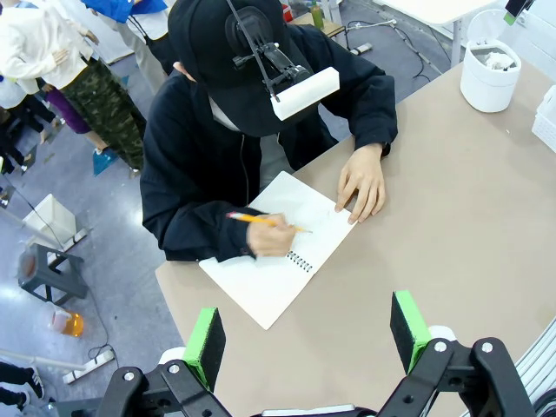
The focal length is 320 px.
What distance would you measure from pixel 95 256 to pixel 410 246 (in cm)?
202.6

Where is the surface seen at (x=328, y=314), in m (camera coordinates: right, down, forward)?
(0.092, 0.182, 0.535)

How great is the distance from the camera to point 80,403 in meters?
1.178

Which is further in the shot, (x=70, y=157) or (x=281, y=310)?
(x=70, y=157)

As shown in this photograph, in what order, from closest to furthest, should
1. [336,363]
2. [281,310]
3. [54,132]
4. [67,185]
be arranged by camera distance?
[336,363] < [281,310] < [67,185] < [54,132]

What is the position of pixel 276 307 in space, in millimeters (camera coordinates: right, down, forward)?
(0, 175, 565)

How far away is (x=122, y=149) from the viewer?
181.7 cm

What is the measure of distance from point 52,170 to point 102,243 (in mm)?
1371

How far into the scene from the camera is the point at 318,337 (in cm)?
52.1

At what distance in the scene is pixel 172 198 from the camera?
0.624 m

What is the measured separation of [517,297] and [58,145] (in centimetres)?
369.2

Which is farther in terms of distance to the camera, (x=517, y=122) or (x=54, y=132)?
(x=54, y=132)

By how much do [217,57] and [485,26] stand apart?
0.589 meters

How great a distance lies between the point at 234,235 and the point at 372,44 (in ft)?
7.206

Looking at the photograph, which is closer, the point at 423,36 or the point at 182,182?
the point at 182,182

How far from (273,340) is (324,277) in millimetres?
149

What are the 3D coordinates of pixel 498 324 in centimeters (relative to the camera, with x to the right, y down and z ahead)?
(39.3, 19.9, 43.5)

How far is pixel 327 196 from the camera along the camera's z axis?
0.639 metres

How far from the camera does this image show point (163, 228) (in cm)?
62.2

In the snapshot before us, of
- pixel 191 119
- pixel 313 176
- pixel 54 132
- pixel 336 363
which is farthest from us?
pixel 54 132

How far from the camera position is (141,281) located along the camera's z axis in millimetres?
1713

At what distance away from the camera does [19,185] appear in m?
2.704

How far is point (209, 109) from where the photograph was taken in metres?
0.606
